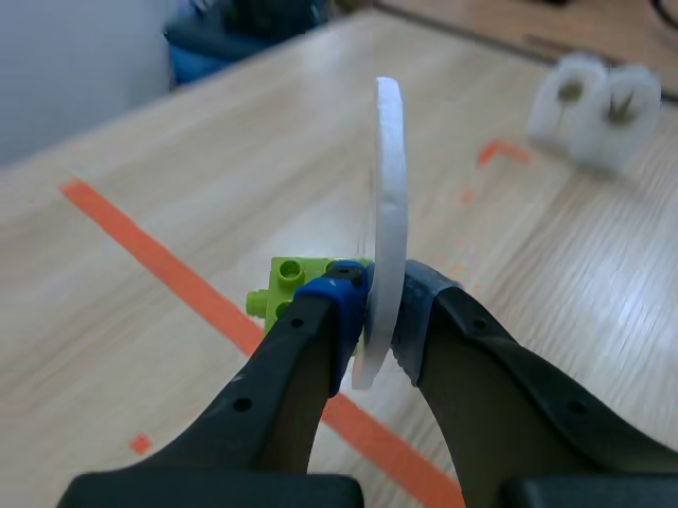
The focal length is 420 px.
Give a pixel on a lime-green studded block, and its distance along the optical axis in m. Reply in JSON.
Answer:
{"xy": [284, 286], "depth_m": 0.145}

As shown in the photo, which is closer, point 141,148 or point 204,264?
point 204,264

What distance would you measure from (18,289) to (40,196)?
10.1 cm

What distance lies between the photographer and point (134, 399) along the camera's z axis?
9.32 inches

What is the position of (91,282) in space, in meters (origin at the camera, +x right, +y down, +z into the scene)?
(-0.176, 0.014, 0.290)

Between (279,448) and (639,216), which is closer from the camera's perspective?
(279,448)

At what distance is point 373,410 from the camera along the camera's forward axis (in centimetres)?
23.8

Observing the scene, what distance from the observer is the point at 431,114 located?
1.466 feet

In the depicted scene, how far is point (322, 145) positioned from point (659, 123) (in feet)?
1.226

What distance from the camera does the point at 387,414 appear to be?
0.775ft

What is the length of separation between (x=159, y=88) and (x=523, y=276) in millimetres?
1575

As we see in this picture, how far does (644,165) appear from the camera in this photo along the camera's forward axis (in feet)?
1.315

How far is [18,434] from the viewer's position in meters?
0.223

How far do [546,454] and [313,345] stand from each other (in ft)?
0.147

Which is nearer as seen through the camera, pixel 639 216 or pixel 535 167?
pixel 639 216

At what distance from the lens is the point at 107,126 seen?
0.414m

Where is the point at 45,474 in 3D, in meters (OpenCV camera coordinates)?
(-0.152, 0.109, 0.211)

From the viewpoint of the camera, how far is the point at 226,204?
1.130 ft
